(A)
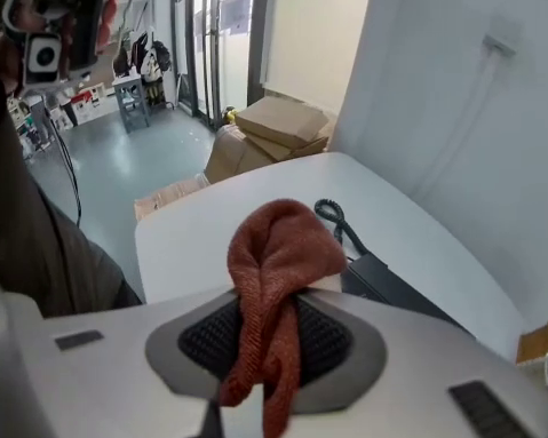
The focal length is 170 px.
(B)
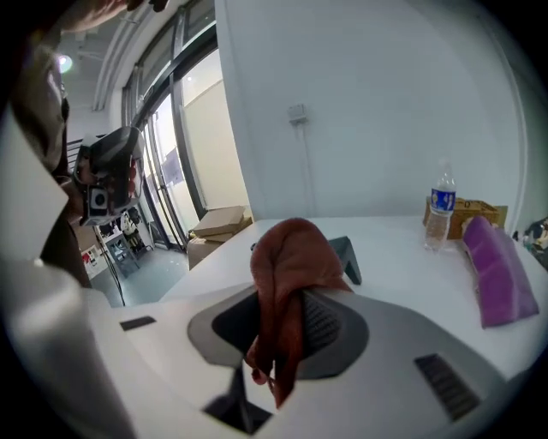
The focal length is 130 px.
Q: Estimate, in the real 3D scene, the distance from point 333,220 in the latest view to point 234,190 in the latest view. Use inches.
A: Looks like 38.6 inches.
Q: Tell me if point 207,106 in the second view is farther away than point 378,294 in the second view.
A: Yes
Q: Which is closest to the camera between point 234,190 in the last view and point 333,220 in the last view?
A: Point 333,220 in the last view is closer to the camera.
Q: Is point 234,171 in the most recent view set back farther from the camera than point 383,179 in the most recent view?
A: Yes
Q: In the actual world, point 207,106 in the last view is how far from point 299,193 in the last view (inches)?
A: Close to 50.7 inches.
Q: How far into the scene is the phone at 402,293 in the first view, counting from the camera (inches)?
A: It's 7.4 inches away.
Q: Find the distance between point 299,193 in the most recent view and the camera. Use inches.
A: It's roughly 26.0 inches from the lens.
